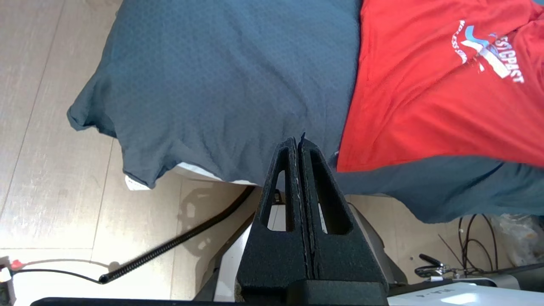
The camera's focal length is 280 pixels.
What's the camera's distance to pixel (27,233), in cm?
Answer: approximately 68.0 cm
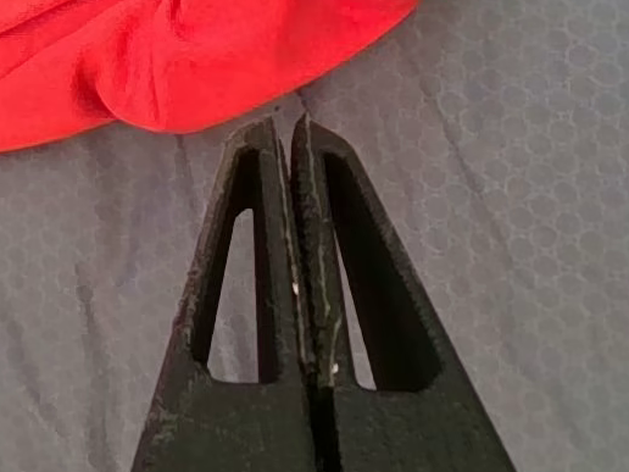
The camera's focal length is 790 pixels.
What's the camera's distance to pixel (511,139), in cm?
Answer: approximately 23.9 cm
